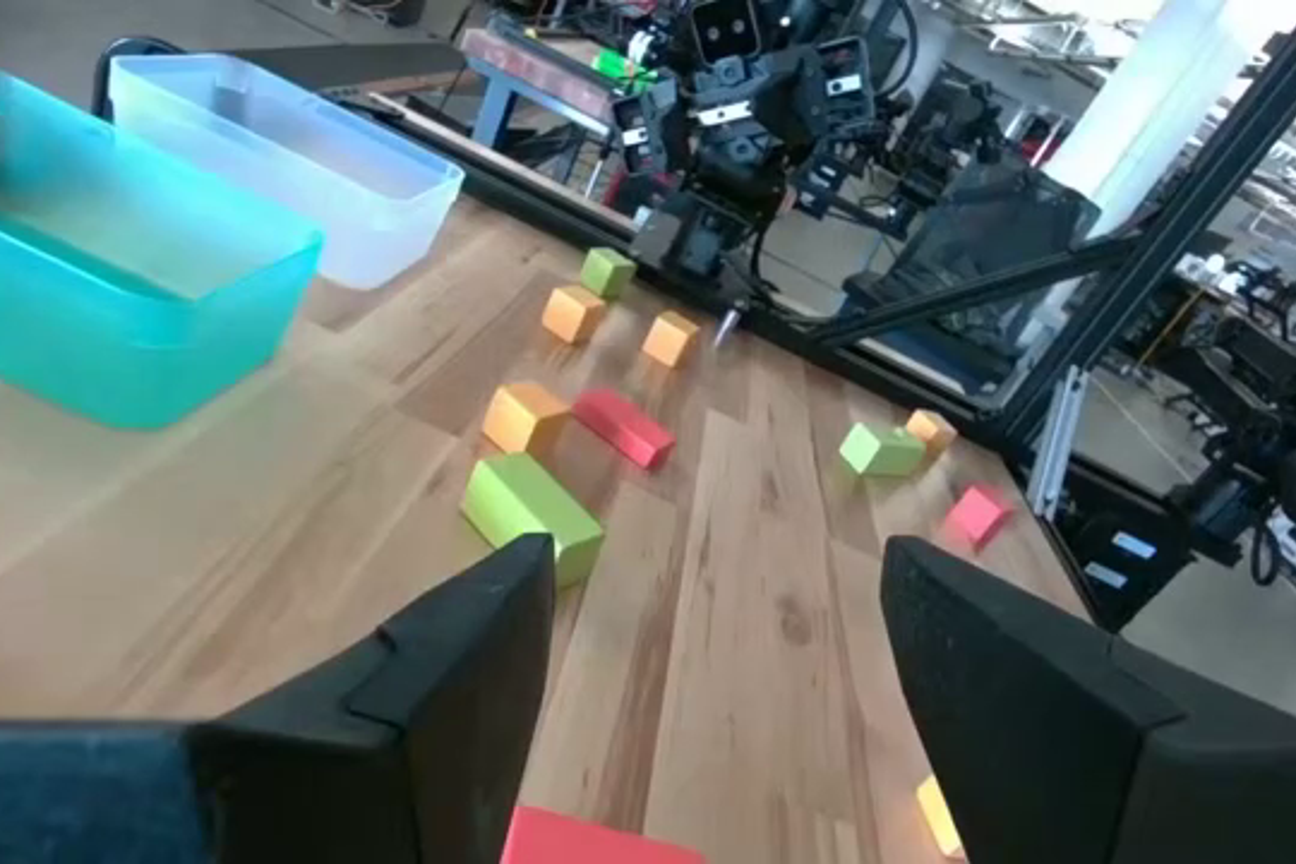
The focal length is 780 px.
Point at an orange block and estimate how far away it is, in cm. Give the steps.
Position in the image: (526, 411)
Opposite edges: (490, 403), (557, 434)
Apparent size = √((557 - 490)² + (434 - 403)²) = 74 px
Real size ≈ 3.9 cm
Depth = focal length × real size / apparent size = 780 × 3.9 / 74 = 41.1 cm
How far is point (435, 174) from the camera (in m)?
0.56
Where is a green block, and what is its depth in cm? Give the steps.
Position in the image: (517, 505)
Opposite edges: (477, 466), (587, 577)
Apparent size = √((587 - 477)² + (577 - 466)²) = 156 px
Real size ≈ 6.9 cm
Depth = focal length × real size / apparent size = 780 × 6.9 / 156 = 34.5 cm
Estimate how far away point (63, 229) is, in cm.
38.9
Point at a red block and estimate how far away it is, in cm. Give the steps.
Position in the image: (618, 421)
Opposite edges: (583, 395), (666, 457)
Apparent size = √((666 - 583)² + (457 - 395)²) = 104 px
Real size ≈ 6.4 cm
Depth = focal length × real size / apparent size = 780 × 6.4 / 104 = 48.0 cm
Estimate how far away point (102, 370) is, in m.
0.29
